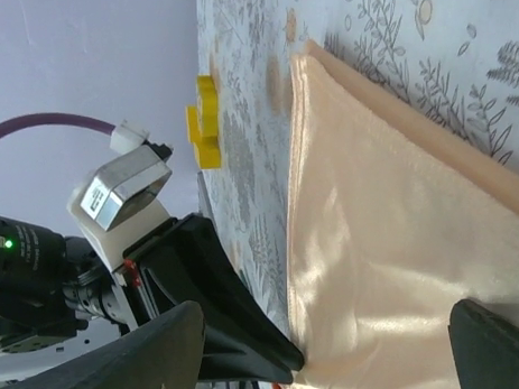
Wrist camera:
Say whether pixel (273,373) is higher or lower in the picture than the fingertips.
Lower
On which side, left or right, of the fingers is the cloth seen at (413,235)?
Right
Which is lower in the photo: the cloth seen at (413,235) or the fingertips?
The fingertips
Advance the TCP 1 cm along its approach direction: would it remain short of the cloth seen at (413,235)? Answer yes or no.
Yes
